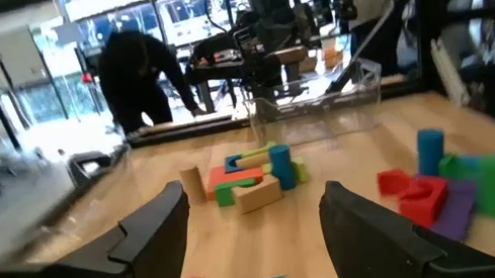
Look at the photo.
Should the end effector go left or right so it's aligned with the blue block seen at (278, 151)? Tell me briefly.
Right!

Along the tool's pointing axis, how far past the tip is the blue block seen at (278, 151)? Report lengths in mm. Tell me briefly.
Something like 308 millimetres.

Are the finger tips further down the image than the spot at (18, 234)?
No.

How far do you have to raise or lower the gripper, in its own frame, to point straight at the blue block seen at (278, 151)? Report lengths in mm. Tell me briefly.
Move 103 millimetres down.

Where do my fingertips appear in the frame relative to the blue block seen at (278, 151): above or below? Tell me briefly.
The fingertips appear below the blue block seen at (278, 151) in the frame.

